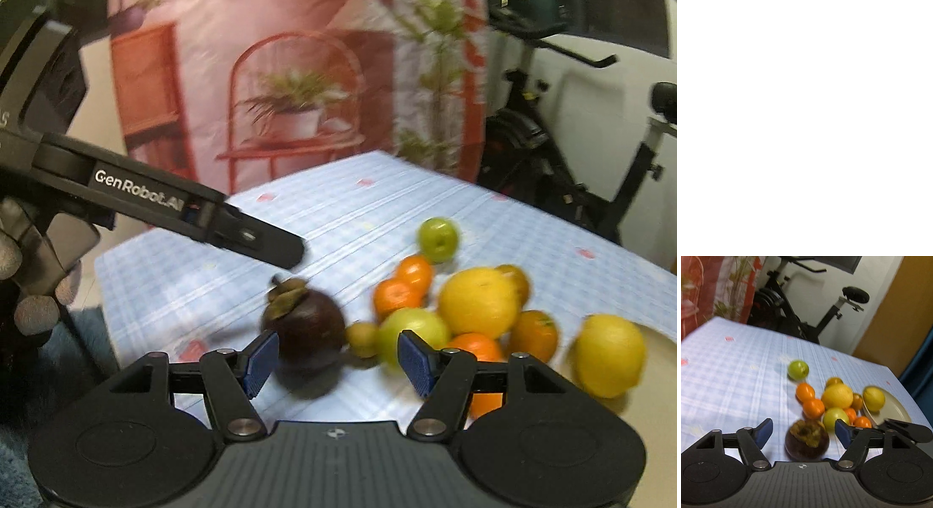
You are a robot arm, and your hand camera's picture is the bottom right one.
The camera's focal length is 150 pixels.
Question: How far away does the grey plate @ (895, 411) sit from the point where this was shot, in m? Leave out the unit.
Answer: 0.387

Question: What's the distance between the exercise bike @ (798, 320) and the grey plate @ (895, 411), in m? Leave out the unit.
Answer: 0.803

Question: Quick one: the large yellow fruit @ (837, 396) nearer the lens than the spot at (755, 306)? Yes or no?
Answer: Yes.

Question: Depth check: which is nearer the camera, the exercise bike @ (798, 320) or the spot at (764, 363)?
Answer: spot at (764, 363)

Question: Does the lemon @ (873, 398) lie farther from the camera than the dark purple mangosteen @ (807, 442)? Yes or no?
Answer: Yes.

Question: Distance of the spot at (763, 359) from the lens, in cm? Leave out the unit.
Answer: 35.4

